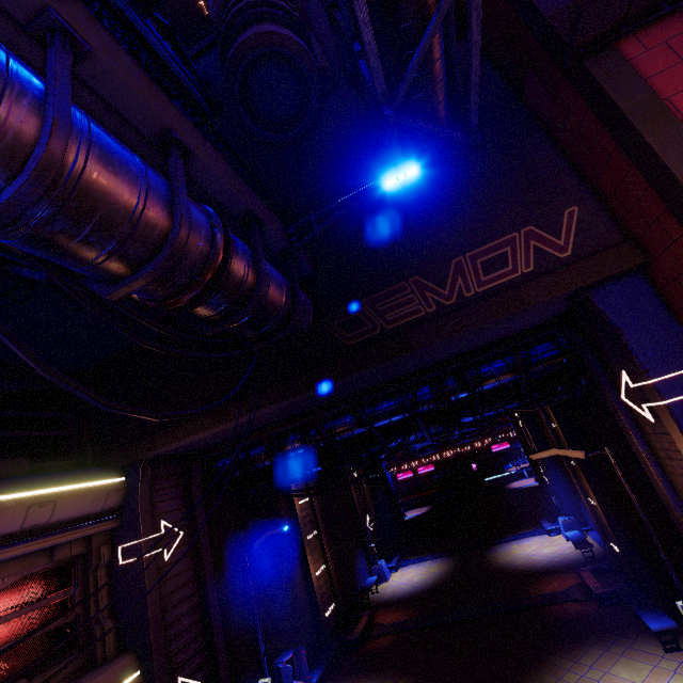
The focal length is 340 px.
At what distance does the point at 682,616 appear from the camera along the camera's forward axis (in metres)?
10.7

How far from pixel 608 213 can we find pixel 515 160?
2454 millimetres

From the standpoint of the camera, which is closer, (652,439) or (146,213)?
(146,213)

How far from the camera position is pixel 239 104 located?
366 inches

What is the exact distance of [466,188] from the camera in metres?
8.50

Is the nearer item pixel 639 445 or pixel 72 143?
pixel 72 143

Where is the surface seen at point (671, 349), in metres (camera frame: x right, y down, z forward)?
(6.23, 0.15, 6.44)

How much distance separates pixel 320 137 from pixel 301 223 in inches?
183

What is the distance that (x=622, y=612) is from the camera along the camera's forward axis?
11.9m

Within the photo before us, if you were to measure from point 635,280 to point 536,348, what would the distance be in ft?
13.0

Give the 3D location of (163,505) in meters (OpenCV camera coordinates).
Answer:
(-5.57, 5.13, 10.70)

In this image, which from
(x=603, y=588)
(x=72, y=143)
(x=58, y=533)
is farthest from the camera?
(x=603, y=588)

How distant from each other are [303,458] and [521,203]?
35.9 ft

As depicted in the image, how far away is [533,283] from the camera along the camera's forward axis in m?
7.16

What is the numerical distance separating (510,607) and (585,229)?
1522 cm

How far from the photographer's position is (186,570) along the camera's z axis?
10.5 meters

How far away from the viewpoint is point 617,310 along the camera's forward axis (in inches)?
271

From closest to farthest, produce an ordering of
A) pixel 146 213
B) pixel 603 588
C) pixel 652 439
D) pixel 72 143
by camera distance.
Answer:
1. pixel 72 143
2. pixel 146 213
3. pixel 652 439
4. pixel 603 588

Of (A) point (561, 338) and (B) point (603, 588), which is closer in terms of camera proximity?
(A) point (561, 338)

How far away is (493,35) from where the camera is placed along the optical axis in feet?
28.7

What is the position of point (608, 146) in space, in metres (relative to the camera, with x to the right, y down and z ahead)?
(5.02, -3.66, 6.41)

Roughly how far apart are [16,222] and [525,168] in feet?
30.9

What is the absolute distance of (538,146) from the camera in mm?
8141
